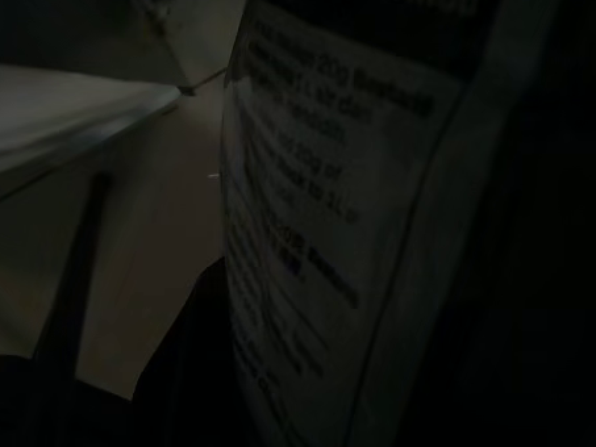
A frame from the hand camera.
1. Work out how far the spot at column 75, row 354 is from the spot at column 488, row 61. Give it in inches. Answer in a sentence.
The vector from the spot at column 75, row 354 to the spot at column 488, row 61 has a length of 15.3 inches.
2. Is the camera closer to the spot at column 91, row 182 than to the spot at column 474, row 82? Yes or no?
No
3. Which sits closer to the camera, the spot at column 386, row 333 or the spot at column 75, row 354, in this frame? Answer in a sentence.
In this photo, of the spot at column 386, row 333 and the spot at column 75, row 354, the one closer to the camera is the spot at column 386, row 333.
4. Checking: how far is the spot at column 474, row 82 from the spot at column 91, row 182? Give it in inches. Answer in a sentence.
The straight-line distance between the spot at column 474, row 82 and the spot at column 91, row 182 is 28.4 inches.
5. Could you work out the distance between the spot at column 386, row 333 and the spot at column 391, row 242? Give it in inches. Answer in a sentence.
The spot at column 391, row 242 lies at a distance from the spot at column 386, row 333 of about 0.5 inches.
